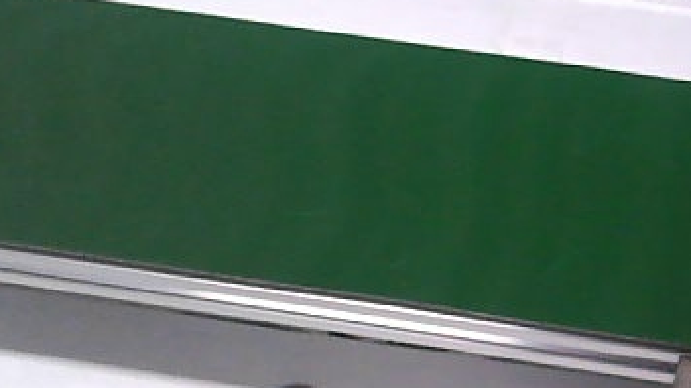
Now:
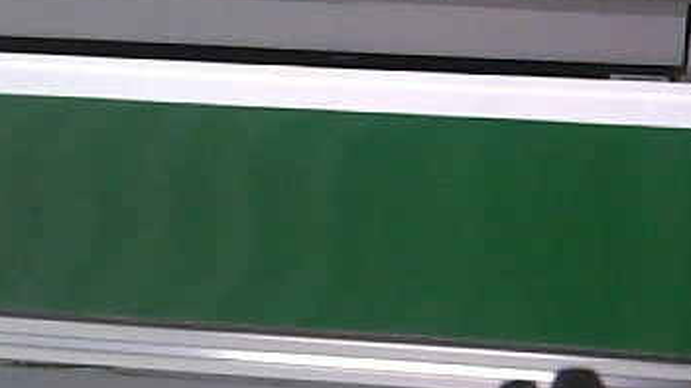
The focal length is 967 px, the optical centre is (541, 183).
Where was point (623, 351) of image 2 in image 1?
[611, 334]
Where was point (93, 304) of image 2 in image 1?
[108, 245]
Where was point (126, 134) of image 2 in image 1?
[132, 47]
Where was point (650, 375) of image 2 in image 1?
[638, 355]
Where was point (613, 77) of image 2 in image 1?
out of view
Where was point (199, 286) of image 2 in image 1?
[210, 232]
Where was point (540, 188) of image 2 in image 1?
[544, 140]
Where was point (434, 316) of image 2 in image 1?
[435, 280]
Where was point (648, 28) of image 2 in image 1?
out of view
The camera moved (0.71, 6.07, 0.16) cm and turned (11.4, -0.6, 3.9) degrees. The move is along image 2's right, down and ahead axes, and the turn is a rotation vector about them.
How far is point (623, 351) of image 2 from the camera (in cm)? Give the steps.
Same point in image 1: (611, 334)
Lens distortion: small
Corrected for the turn = (611, 334) rotated by (-11.4, 0.6, -3.9) degrees = (643, 534)
Shift in y = 534 − 351 = 183 px
Pixels from centre = 534 − 183 = 351 px
Depth = (focal length × move down − pixels from centre × move ahead) ÷ shift = (967 × 6.07 − 351 × 0.16) ÷ 183 = (5869.69 − 56.16) ÷ 183 = 5813.53 ÷ 183 = 31.8 cm
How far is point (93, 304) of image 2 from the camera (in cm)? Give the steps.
Same point in image 1: (108, 245)
Lens distortion: small
Corrected for the turn = (108, 245) rotated by (-11.4, 0.6, -3.9) degrees = (117, 473)
Shift in y = 473 − 304 = 169 px
Pixels from centre = 473 − 183 = 290 px
Depth = (focal length × move down − pixels from centre × move ahead) ÷ shift = (967 × 6.07 − 290 × 0.16) ÷ 169 = (5869.69 − 46.4) ÷ 169 = 5823.29 ÷ 169 = 34.5 cm
